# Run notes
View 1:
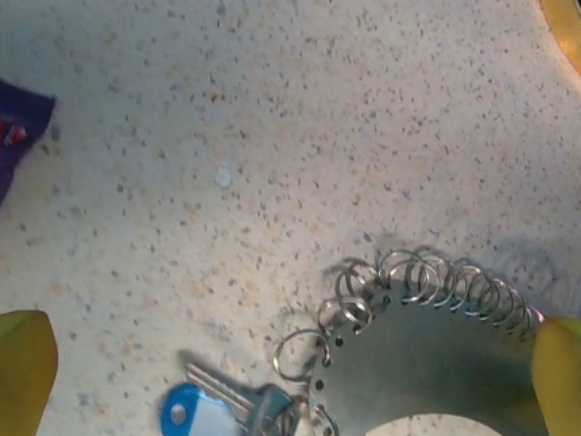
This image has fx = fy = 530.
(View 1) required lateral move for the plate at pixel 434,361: Right.
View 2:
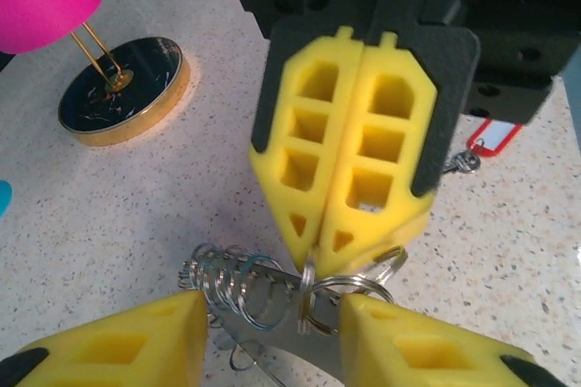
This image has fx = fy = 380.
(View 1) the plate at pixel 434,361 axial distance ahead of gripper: 10.4 centimeters.
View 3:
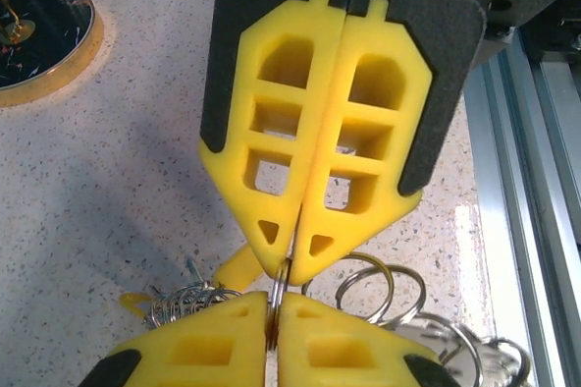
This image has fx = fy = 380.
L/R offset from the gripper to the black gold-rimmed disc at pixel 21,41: Left: 24.1 centimeters.
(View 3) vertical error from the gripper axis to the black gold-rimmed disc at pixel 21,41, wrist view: Up: 2.1 centimeters.
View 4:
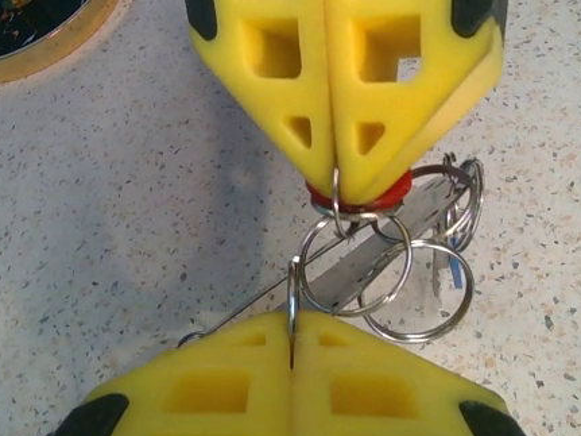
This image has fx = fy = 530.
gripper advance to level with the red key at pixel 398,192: 1.6 centimeters.
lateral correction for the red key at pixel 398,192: Right.
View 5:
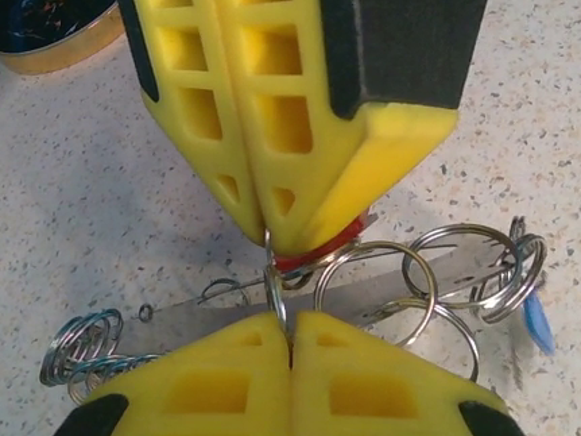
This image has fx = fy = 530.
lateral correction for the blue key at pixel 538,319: Right.
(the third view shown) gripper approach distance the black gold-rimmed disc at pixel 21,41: 30.7 centimeters.
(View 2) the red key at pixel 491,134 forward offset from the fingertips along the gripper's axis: 18.7 centimeters.
